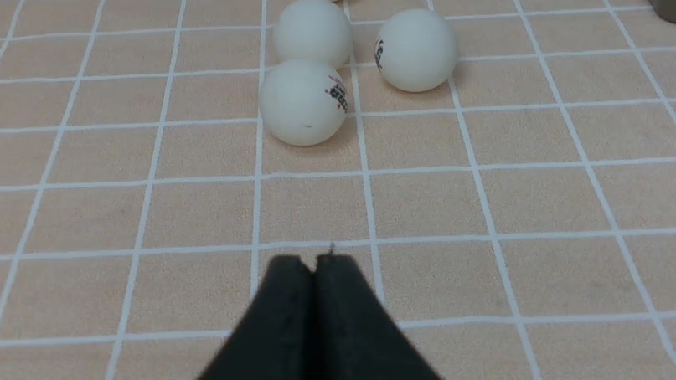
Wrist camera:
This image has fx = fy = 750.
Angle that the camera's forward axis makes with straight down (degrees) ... 44
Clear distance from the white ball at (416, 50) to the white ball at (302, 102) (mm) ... 36
